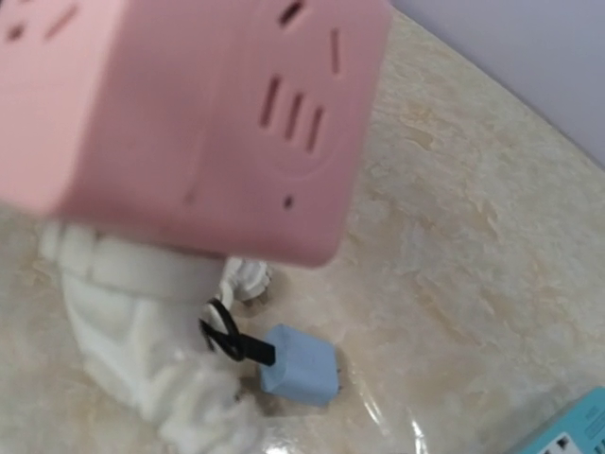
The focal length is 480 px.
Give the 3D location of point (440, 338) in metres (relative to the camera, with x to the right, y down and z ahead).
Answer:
(0.109, 0.085, 0.356)

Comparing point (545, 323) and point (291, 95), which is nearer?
point (291, 95)

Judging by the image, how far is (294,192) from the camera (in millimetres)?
79

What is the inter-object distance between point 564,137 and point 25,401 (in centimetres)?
62.2

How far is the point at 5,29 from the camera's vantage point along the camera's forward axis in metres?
0.064

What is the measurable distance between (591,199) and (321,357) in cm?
37.4

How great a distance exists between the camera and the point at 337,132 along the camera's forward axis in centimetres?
8.6

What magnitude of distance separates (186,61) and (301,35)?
2.4 cm

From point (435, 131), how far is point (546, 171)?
134mm

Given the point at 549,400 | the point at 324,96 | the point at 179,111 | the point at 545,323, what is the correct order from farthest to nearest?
the point at 545,323 > the point at 549,400 > the point at 324,96 > the point at 179,111

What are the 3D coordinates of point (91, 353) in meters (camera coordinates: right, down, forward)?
(-0.037, 0.022, 0.080)

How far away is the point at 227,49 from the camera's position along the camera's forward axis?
0.201ft

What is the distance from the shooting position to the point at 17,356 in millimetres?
307

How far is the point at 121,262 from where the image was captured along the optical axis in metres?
0.073

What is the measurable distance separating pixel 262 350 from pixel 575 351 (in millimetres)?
262

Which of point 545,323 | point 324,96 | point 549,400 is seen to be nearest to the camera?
point 324,96

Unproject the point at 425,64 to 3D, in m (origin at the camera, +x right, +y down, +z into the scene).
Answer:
(0.169, -0.215, 0.607)

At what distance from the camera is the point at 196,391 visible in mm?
76

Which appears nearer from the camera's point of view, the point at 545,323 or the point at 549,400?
the point at 549,400

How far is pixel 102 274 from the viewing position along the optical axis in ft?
0.240

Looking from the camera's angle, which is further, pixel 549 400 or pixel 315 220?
pixel 549 400

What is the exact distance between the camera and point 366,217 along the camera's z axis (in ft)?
1.393

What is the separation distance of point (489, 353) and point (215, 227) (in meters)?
0.341
